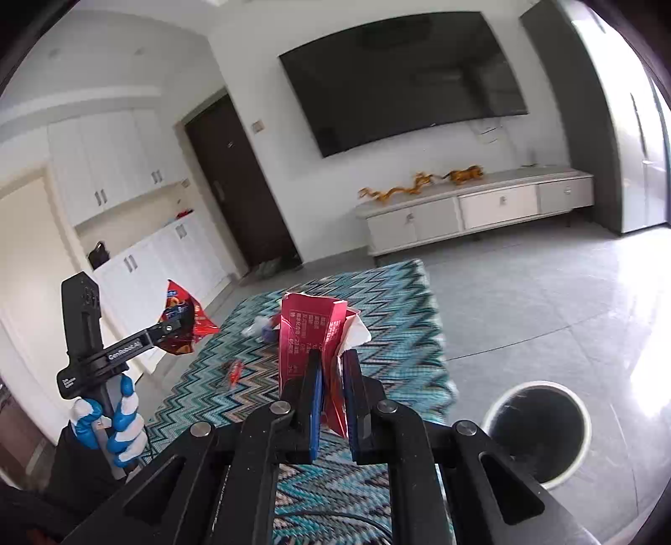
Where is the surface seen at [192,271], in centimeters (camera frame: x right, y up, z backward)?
(-138.8, 20.0, -231.5)

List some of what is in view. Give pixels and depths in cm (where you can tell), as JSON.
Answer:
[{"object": "red carton-like wrapper", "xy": [310, 330], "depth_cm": 12.1}, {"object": "round white-rimmed trash bin", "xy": [536, 432]}]

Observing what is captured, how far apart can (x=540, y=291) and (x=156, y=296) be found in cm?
266.6

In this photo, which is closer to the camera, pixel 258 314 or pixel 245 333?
pixel 245 333

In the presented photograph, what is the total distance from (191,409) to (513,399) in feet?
2.203

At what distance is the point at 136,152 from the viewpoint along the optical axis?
1678mm

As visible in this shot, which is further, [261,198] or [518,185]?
[261,198]

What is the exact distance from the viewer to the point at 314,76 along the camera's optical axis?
4.147 feet

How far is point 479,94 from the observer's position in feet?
3.645

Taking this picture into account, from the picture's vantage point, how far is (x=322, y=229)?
6.343ft

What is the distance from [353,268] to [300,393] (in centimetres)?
173.5

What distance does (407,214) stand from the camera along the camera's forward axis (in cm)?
146.1

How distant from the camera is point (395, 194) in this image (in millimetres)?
1609

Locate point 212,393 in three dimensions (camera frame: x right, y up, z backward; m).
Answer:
(-0.240, -0.206, -0.455)

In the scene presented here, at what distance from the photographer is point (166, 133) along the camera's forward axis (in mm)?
2009

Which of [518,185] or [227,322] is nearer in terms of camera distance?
[227,322]

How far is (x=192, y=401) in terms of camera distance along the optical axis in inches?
17.81

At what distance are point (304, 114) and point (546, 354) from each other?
1867 mm
